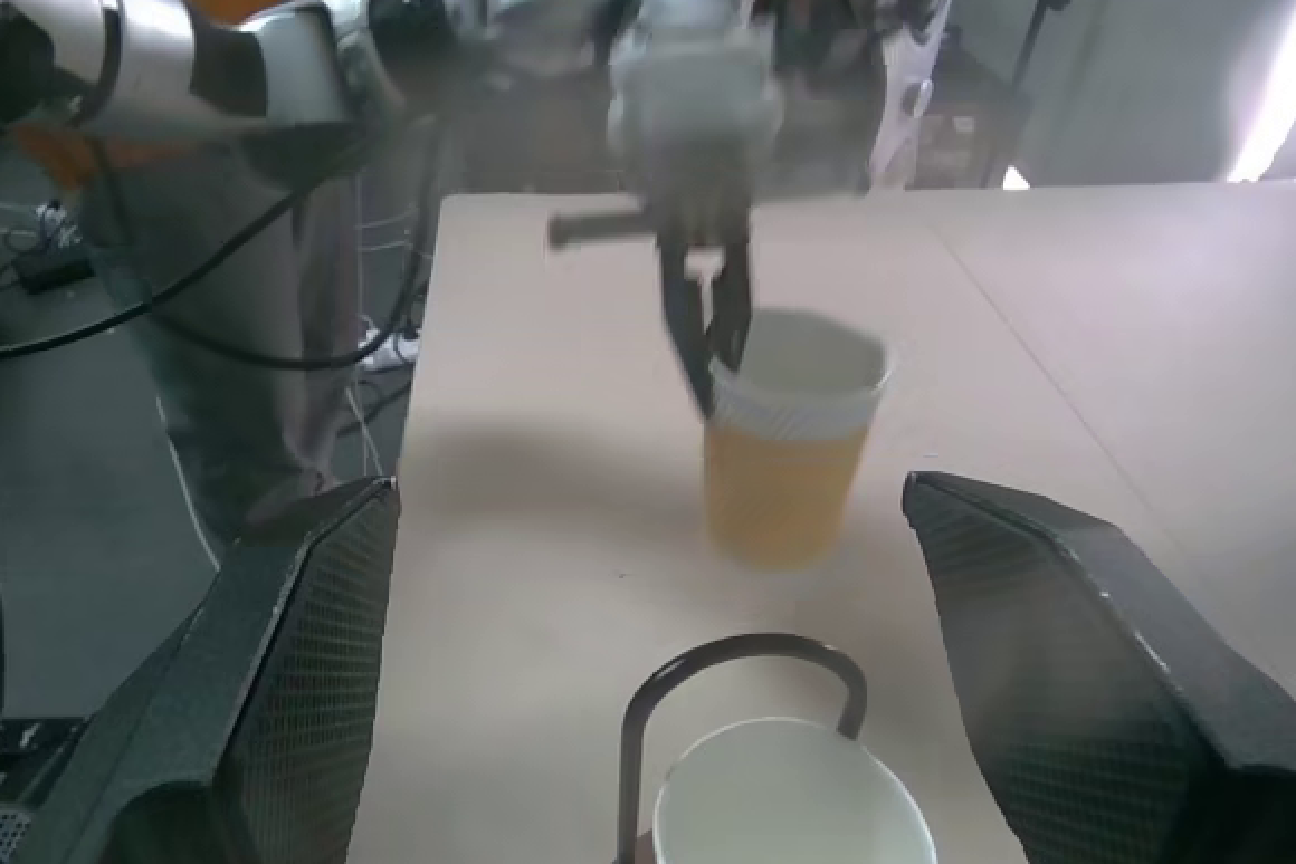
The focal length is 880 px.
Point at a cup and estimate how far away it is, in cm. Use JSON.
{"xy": [787, 432], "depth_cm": 32.4}
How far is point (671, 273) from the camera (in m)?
0.32
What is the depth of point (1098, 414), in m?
0.51
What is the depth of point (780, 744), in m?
0.25
